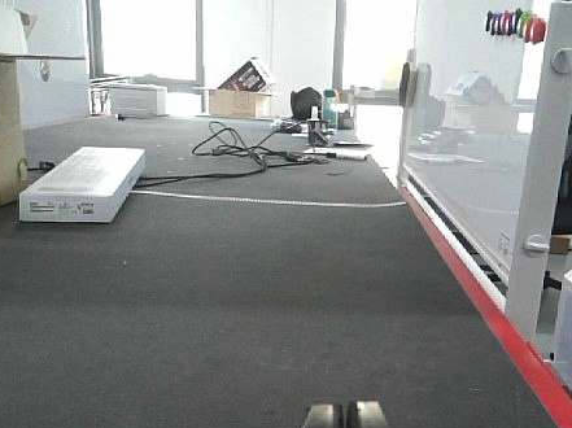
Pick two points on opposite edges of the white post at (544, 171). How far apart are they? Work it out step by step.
Physical size ≈ 4.3 cm
Endpoints: (525, 168), (560, 174)
Size in pixels = √((560 − 525)² + (174 − 168)²) = 36 px
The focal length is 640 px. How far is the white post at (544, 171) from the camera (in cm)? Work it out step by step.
Depth = focal length × physical size / size in pixels = 640 × 4.3 / 36 = 76.4 cm
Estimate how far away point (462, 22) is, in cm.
119.6
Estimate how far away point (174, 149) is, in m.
2.027
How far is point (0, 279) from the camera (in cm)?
77.9
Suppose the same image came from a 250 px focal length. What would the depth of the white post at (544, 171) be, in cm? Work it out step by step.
Depth = focal length × physical size / size in pixels = 250 × 4.3 / 36 = 29.9 cm
